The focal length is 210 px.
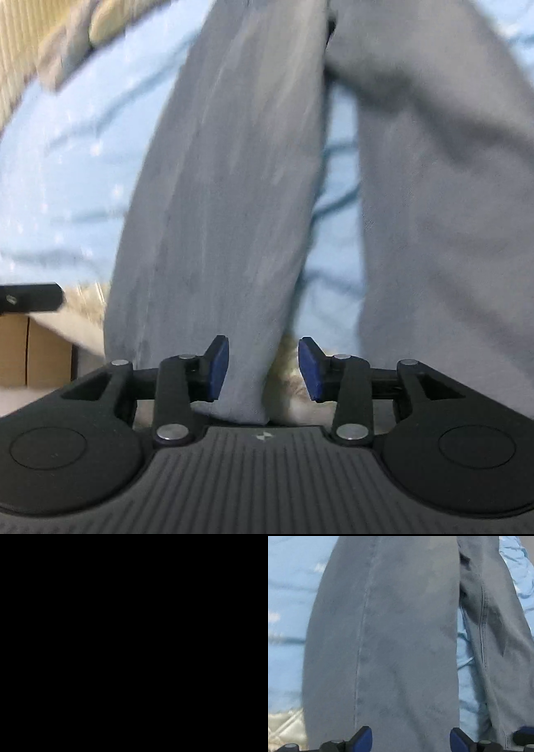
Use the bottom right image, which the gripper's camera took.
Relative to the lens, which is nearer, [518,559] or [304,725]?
[304,725]

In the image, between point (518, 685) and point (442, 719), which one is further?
point (518, 685)

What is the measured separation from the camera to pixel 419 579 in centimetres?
38.0

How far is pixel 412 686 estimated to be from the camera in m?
0.291

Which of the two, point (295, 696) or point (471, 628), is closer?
point (295, 696)

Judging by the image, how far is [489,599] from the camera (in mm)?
402

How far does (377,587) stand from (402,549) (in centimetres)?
12.1

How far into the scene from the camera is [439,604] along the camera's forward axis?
1.222ft

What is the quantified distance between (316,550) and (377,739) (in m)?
0.322

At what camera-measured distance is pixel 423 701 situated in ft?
0.942

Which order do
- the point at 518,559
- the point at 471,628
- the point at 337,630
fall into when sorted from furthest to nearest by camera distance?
1. the point at 518,559
2. the point at 471,628
3. the point at 337,630

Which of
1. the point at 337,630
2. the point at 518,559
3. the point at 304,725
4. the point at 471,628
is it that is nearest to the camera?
the point at 304,725

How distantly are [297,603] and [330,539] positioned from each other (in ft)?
0.501

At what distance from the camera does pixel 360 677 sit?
0.266m

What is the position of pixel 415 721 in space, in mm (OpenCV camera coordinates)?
(19, 102, 271)

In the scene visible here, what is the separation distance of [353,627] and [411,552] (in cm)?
21.3

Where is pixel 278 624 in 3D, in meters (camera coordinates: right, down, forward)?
(-0.168, -0.033, 0.262)

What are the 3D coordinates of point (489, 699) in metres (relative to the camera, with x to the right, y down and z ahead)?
(0.153, 0.092, 0.336)

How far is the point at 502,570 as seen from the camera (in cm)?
52.5

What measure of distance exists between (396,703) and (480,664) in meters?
0.176

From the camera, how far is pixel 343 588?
0.988 feet

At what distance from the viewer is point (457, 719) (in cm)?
29.9

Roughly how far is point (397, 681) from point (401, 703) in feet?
0.099
